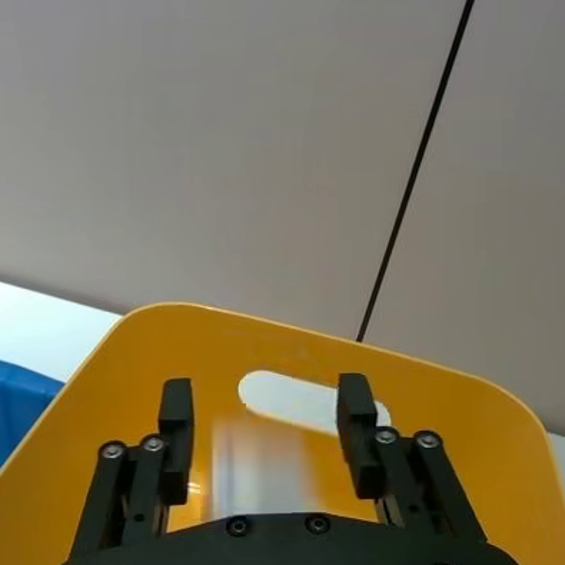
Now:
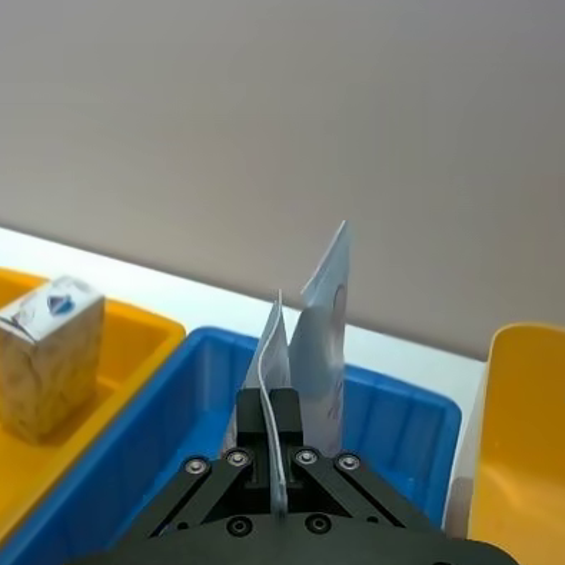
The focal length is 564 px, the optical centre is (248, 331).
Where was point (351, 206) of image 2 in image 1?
[44, 147]
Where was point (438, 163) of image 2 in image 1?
[125, 94]
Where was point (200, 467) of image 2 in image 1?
on the gripper
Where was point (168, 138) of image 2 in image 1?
out of view
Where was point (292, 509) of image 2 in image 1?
moved
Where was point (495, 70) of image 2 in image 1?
out of view
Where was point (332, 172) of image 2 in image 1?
[14, 103]
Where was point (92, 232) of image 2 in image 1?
out of view
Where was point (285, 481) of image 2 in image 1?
moved
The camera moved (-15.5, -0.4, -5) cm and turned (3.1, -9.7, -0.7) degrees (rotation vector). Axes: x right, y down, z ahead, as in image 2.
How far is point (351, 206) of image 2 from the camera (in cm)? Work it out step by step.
Same point in image 1: (44, 147)
Lens distortion: small
Corrected for the turn = (44, 147) rotated by (-3.1, 9.7, 0.7) degrees = (151, 186)
Parallax in x = 151 - 351 = -200 px
Pixels from centre = 151 - 248 = -97 px
Depth = (focal length * move right - pixels from centre * move ahead) / parallax = (564 * (-15.5) - (-97) * (-5)) / (-200) = (-8742 - 485) / (-200) = -9227 / (-200) = 46.1 cm
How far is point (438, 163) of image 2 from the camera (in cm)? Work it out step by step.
Same point in image 1: (125, 94)
Lens distortion: small
Corrected for the turn = (125, 94) rotated by (-3.1, 9.7, 0.7) degrees = (226, 133)
Parallax in x = 226 - 438 = -212 px
Pixels from centre = 226 - 248 = -22 px
Depth = (focal length * move right - pixels from centre * move ahead) / parallax = (564 * (-15.5) - (-22) * (-5)) / (-212) = (-8742 - 110) / (-212) = -8852 / (-212) = 41.8 cm
